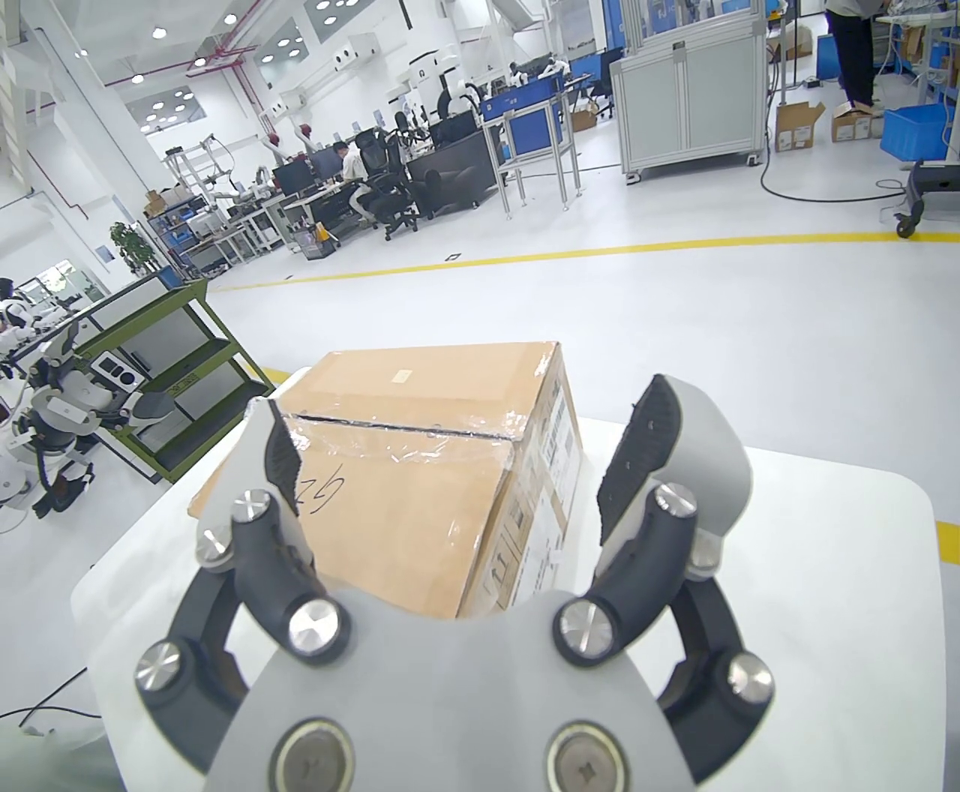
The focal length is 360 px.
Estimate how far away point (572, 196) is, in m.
2.842
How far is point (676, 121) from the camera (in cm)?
215.9
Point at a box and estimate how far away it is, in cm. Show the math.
Location: (795, 119)
Edge pixels: (799, 148), (801, 103)
Span in pixels = sqrt((801 - 799)^2 + (148 - 103)^2) = 45 px
True span ≈ 26.6 cm
Depth = focal length * true span / span in pixels = 360 * 26.6 / 45 = 212.8 cm
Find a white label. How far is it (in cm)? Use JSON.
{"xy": [541, 553], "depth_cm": 29.7}
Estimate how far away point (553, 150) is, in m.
2.530
